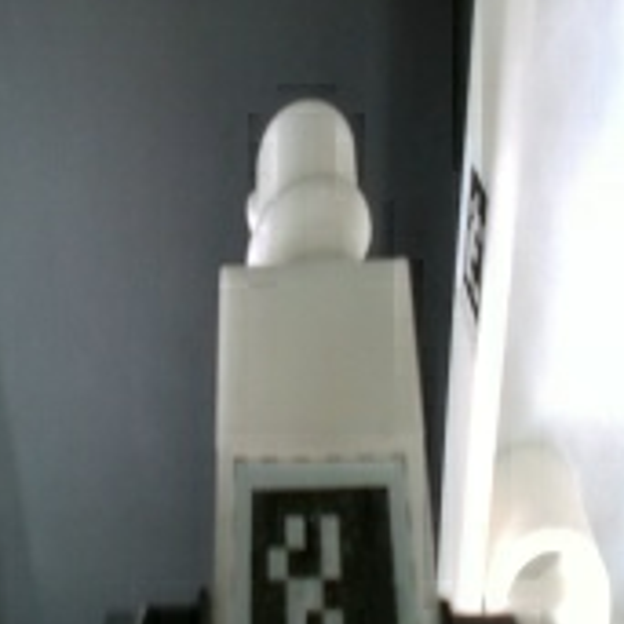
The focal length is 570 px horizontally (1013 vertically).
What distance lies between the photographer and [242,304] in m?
0.086

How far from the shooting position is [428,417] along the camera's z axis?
18.9 cm

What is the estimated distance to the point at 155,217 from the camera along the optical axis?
180 mm

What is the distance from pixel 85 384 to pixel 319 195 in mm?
132

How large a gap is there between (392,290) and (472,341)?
7.6 cm

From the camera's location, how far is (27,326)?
0.630 ft

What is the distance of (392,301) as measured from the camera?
85mm

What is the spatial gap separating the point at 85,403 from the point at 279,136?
12.6 cm

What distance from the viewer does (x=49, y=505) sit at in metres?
0.208

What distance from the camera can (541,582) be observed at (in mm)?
190

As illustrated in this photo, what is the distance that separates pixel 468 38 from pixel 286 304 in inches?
3.88

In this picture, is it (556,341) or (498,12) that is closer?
(498,12)

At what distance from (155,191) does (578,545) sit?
0.137m

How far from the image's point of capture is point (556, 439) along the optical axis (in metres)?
0.185

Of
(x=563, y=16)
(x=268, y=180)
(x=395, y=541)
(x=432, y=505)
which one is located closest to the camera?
(x=395, y=541)

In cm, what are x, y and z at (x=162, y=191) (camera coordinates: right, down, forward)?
(-4.7, -2.1, 17.8)

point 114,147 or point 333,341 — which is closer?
point 333,341

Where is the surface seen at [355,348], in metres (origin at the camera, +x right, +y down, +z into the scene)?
(0.006, 0.003, 0.083)

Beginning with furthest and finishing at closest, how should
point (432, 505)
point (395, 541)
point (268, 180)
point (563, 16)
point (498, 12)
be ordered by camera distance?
point (432, 505) > point (563, 16) > point (498, 12) > point (268, 180) > point (395, 541)

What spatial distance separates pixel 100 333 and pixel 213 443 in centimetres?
4.3

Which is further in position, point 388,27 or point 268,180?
point 388,27

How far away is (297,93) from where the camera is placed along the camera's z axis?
0.169 m

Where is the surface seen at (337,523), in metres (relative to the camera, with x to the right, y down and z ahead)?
(0.003, 0.016, 0.076)
